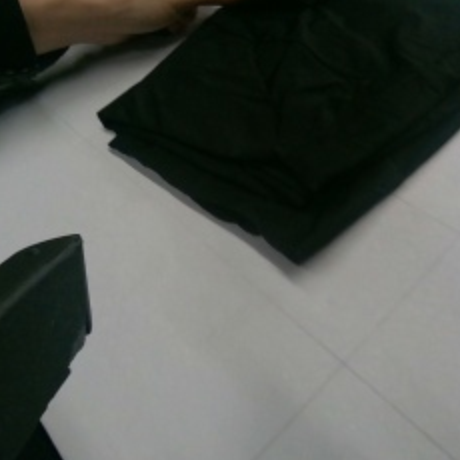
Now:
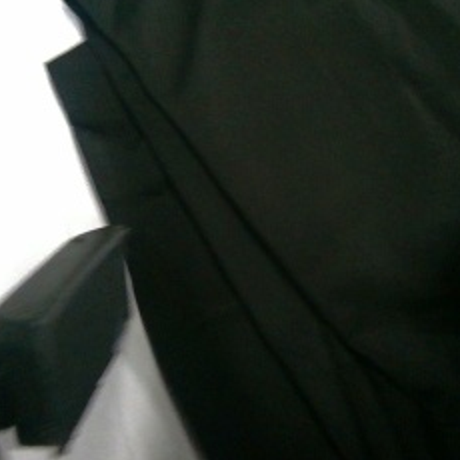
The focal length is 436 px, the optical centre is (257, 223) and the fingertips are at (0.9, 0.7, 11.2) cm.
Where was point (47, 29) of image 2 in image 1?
[103, 137]
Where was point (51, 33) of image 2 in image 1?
[105, 137]
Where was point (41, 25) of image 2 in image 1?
[100, 137]
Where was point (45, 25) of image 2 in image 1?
[101, 136]
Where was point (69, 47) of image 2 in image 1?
[113, 138]
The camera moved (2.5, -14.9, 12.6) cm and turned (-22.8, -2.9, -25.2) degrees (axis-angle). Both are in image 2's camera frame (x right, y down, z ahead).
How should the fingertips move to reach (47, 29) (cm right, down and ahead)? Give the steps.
Match in image 1: (103, 137)
Lens distortion: small
Corrected for the turn = (103, 137) rotated by (22.8, 2.9, 25.2) degrees = (201, -132)
Disparity in y = -132 − 29 = -161 px
Pixels from centre = -132 − 223 = -355 px
Depth = (focal length × move down − pixels from centre × move ahead) / disparity = (436 × (-14.9) − (-355) × 12.6) / (-161) = (-6496.4 − (-4473)) / (-161) = -2023.4 / (-161) = 12.6 cm
Right of the camera = (x − centre x) × depth / focal length = (47 − 257) × 12.6 / 436 = -6.1 cm
Down from the camera = (y − centre y) × depth / focal length = (29 − 223) × 12.6 / 436 = -5.6 cm
From the fingertips = (right, down, depth) − fingertips = (-6.1, -5.6, 12.6) − (0.9, 0.7, 11.2) = (-7.0, -6.3, 1.4) cm
Would closing now pinch that exact spot? no
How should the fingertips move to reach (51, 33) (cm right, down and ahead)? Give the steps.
Match in image 1: (105, 137)
Lens distortion: small
Corrected for the turn = (105, 137) rotated by (22.8, 2.9, 25.2) degrees = (203, -131)
Disparity in y = -131 − 33 = -164 px
Pixels from centre = -131 − 223 = -354 px
Depth = (focal length × move down − pixels from centre × move ahead) / disparity = (436 × (-14.9) − (-354) × 12.6) / (-164) = (-6496.4 − (-4460.4)) / (-164) = -2036 / (-164) = 12.4 cm
Right of the camera = (x − centre x) × depth / focal length = (51 − 257) × 12.4 / 436 = -5.9 cm
Down from the camera = (y − centre y) × depth / focal length = (33 − 223) × 12.4 / 436 = -5.4 cm
From the fingertips = (right, down, depth) − fingertips = (-5.9, -5.4, 12.4) − (0.9, 0.7, 11.2) = (-6.8, -6.1, 1.2) cm
Would closing now pinch that exact spot? no
